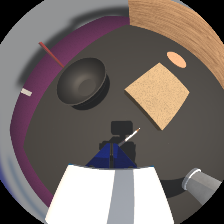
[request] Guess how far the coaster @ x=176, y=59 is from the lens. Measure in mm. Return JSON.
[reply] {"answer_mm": 214}
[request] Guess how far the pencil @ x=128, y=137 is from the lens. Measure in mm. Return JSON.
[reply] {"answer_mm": 186}
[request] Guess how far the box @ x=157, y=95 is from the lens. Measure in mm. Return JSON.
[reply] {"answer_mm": 176}
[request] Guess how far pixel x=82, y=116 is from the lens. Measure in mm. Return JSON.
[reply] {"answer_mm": 224}
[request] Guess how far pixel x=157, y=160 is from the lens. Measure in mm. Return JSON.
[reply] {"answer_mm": 167}
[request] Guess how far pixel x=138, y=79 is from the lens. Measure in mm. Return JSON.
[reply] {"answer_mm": 192}
